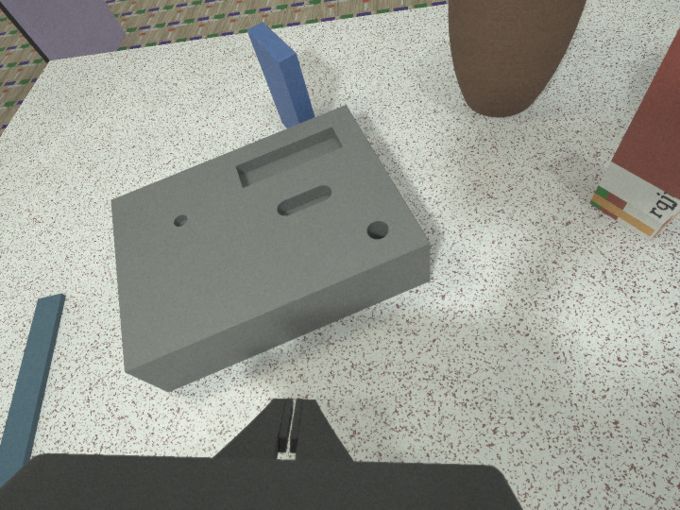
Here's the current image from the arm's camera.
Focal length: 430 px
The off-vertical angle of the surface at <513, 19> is 1°.
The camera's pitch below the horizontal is 57°.
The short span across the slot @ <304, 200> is 10 millimetres.
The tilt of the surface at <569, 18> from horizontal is 88°.
